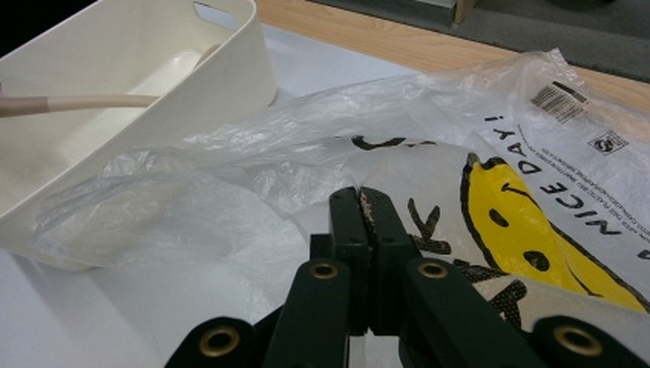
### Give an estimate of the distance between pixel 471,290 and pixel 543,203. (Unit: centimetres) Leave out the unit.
21.8

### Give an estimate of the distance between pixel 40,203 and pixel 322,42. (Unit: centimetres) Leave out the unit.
31.5

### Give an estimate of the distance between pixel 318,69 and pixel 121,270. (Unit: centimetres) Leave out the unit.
27.2

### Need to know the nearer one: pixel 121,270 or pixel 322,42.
pixel 121,270

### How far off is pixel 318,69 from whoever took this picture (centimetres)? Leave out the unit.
36.9

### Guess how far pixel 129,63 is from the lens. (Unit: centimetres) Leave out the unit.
39.7

